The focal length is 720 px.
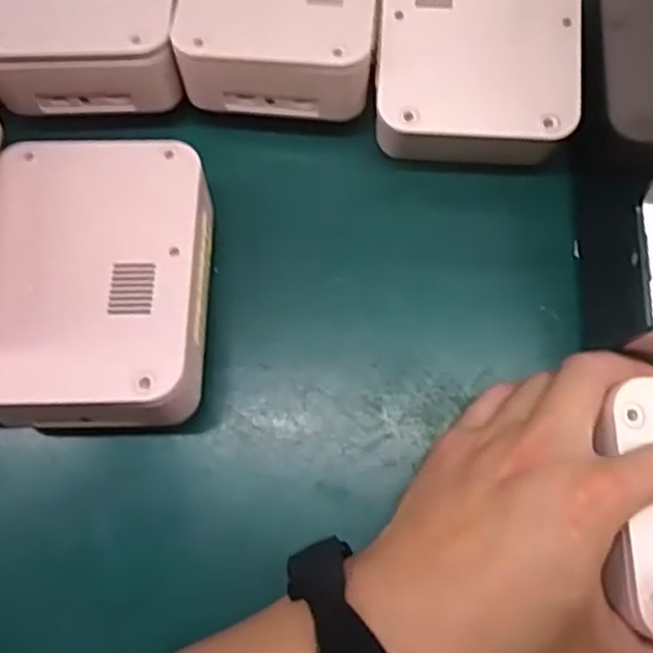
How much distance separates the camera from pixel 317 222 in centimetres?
37.4

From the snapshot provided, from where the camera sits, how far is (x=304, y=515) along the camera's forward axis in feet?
1.134

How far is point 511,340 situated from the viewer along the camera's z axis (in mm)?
360

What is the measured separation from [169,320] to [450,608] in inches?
6.13

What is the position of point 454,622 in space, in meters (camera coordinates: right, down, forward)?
(0.043, 0.098, 0.250)

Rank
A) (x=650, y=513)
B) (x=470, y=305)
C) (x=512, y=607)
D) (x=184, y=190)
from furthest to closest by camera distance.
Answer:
1. (x=470, y=305)
2. (x=184, y=190)
3. (x=650, y=513)
4. (x=512, y=607)

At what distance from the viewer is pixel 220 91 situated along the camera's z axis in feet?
1.178

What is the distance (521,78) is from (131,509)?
27.8 centimetres

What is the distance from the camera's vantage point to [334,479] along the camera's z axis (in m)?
0.347

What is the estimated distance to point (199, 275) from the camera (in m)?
0.329

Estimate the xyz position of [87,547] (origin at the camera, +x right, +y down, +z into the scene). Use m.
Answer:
(-0.112, 0.103, 0.350)

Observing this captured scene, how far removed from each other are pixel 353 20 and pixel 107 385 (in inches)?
8.08

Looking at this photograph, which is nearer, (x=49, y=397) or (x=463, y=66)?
(x=49, y=397)

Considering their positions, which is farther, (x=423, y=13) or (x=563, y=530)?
(x=423, y=13)

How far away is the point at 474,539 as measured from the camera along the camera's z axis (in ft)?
0.852

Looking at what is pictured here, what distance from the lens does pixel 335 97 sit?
35.3 cm

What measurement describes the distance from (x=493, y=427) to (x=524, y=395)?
22mm

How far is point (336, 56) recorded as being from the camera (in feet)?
1.091

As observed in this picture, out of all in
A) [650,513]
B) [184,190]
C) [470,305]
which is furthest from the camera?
[470,305]

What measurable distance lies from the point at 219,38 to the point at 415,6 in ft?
0.323

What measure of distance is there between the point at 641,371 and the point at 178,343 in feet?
0.649

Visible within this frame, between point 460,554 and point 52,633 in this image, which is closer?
point 460,554

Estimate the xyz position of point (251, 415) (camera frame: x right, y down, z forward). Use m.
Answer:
(-0.036, 0.042, 0.353)
